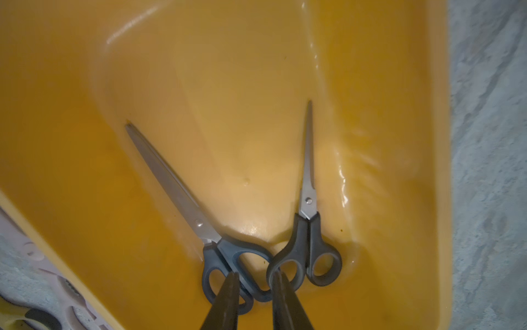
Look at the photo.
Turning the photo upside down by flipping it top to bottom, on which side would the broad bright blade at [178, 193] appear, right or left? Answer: left
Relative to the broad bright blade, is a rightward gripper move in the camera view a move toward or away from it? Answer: away from
